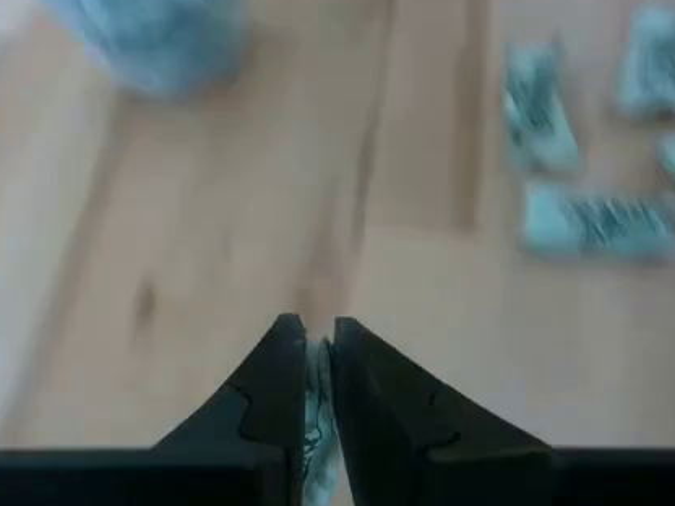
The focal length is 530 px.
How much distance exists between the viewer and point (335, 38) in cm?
25.5

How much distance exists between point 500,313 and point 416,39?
0.134 m

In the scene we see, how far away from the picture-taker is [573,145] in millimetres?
216

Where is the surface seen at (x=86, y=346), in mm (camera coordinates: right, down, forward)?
(-103, 38, 205)

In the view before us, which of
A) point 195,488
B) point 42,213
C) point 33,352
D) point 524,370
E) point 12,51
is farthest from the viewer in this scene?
point 12,51

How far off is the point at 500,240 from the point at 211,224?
0.378ft

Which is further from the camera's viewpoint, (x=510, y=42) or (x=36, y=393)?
(x=510, y=42)

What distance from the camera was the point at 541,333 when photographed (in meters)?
0.189

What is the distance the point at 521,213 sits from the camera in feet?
0.681

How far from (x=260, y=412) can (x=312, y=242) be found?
0.490 feet

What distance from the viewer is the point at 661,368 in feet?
0.592

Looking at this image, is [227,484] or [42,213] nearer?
[227,484]

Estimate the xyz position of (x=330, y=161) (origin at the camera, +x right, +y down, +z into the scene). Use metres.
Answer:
(-0.004, -0.039, 0.227)

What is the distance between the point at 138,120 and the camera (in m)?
0.250

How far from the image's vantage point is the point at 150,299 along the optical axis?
21.0 centimetres

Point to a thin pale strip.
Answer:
(317, 414)

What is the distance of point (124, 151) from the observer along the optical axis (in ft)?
0.798

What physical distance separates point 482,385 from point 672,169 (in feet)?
0.336
